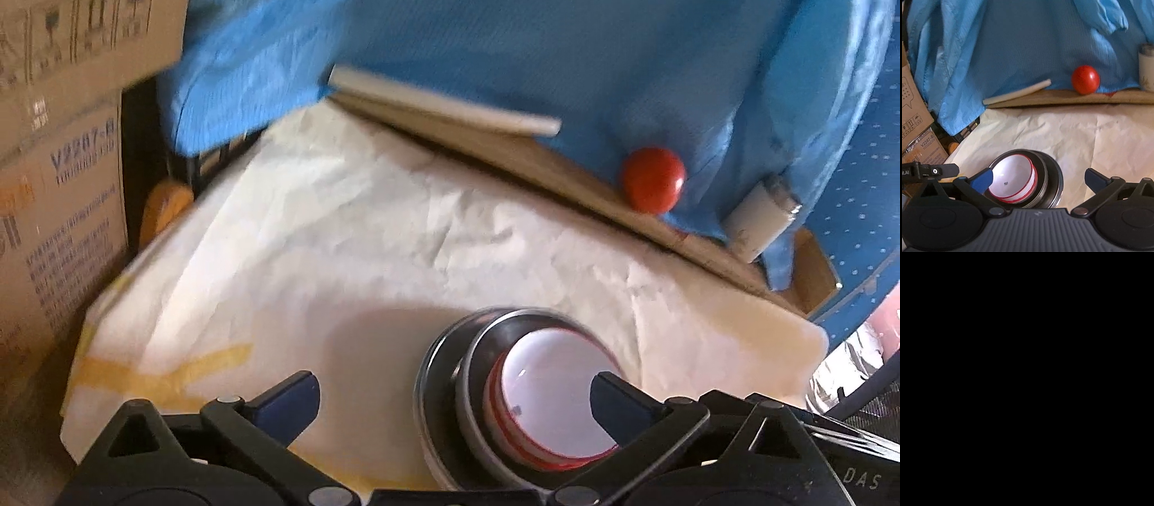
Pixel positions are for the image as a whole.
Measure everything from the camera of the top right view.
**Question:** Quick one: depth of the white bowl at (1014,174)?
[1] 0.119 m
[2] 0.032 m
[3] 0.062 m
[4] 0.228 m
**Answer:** 4

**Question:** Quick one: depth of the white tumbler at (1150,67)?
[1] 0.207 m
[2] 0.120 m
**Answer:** 1

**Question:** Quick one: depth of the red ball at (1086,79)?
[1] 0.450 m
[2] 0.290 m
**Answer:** 2

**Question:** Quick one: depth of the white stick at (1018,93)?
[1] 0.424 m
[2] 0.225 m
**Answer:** 1

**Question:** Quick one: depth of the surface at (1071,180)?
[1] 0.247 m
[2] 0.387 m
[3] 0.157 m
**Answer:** 1

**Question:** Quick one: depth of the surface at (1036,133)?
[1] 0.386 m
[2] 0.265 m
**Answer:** 1

